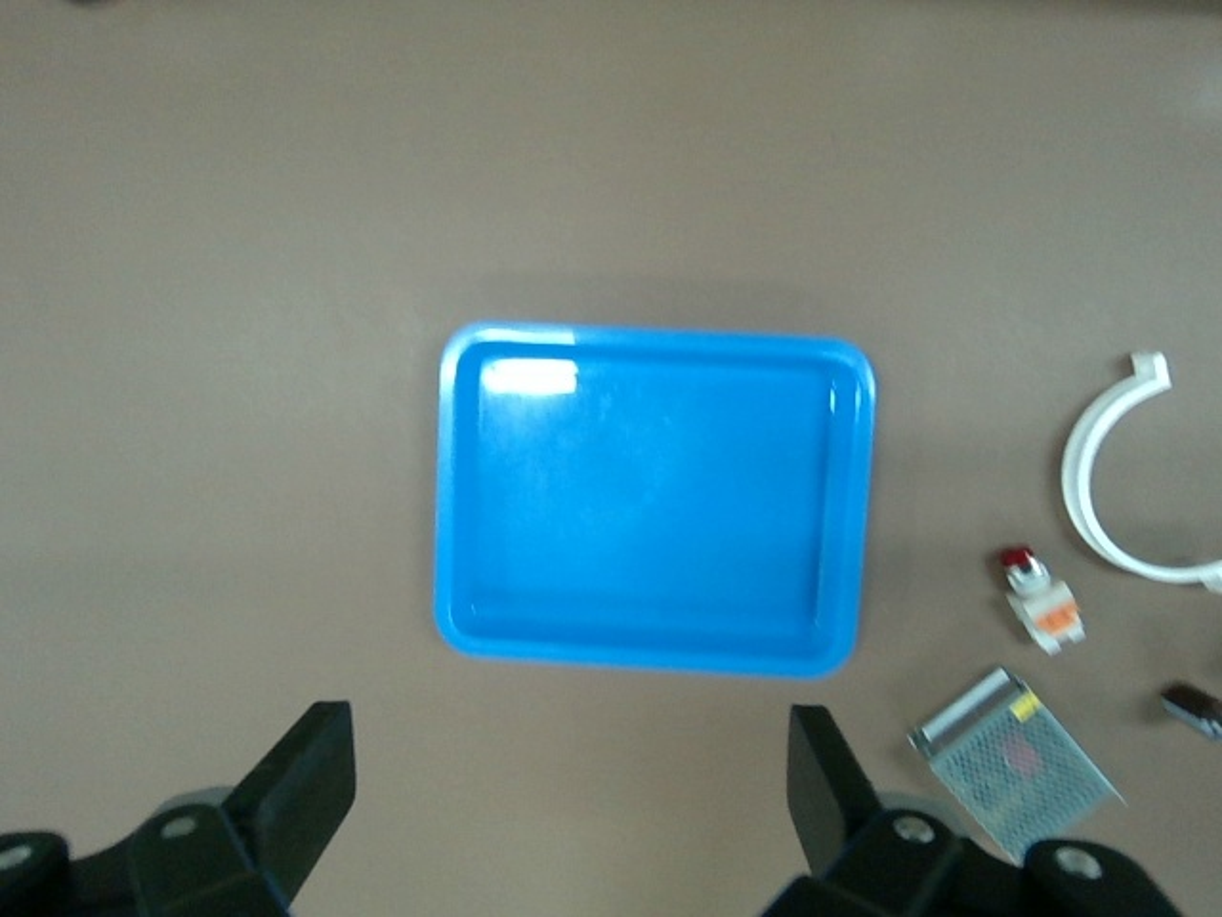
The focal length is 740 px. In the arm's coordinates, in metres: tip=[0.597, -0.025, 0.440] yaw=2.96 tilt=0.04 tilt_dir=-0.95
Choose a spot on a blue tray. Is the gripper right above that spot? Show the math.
Blue tray: pixel (652, 491)
Spot straight below the gripper: (619, 509)
Error right in the picture ≈ 0.026 m
Error up in the picture ≈ 0.014 m
Picture right, in the arm's axes = (cos(yaw), sin(yaw)) = (cos(2.96), sin(2.96)) = (-0.984, 0.181)
Picture up, in the arm's axes = (-sin(yaw), cos(yaw)) = (-0.181, -0.984)
Move = error right * picture right + error up * picture up = 0.026 * (-0.984, 0.181) + 0.014 * (-0.181, -0.984) = (-0.028, -0.009) m
New position = tip + move = (0.597, -0.025) + (-0.028, -0.009) = (0.569, -0.034) m
Length of the move = sqrt((-0.028)^2 + (-0.009)^2) = 0.029 m
Lined up (within 0.02 m)? 0.029 >= 0.02, so no
